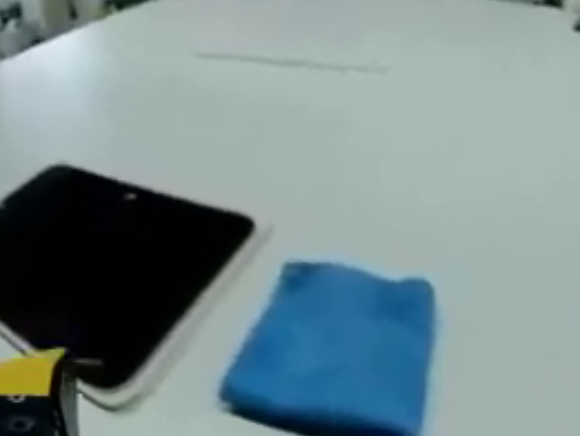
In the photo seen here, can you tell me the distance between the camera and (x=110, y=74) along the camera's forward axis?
63.1 cm

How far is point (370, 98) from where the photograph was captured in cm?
48.8

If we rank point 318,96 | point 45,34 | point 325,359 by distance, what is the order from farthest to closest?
point 45,34
point 318,96
point 325,359

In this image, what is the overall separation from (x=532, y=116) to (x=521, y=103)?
0.035 meters

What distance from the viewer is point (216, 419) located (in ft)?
0.670

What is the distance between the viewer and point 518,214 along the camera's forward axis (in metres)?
0.307

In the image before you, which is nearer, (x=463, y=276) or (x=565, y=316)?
(x=565, y=316)

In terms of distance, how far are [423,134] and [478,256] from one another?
170 millimetres

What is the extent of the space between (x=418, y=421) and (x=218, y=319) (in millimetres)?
122

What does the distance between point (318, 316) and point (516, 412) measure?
10.9 cm

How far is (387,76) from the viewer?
0.539 m

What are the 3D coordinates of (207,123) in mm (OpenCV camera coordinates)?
(-84, -94, 463)

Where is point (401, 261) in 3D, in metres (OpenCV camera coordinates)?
(0.067, 0.027, 0.282)

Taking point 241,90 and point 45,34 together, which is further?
point 45,34

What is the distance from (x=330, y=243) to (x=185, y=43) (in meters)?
0.559

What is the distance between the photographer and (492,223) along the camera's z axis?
0.994 ft

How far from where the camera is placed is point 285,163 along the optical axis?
0.386 metres

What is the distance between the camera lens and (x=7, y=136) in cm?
48.0

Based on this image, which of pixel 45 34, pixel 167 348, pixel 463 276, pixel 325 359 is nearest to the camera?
pixel 325 359

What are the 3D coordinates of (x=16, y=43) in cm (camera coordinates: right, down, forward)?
(-292.9, -172.0, 409.8)

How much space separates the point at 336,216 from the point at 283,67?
1.092 feet

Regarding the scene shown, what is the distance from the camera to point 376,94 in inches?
19.52

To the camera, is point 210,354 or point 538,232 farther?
point 538,232
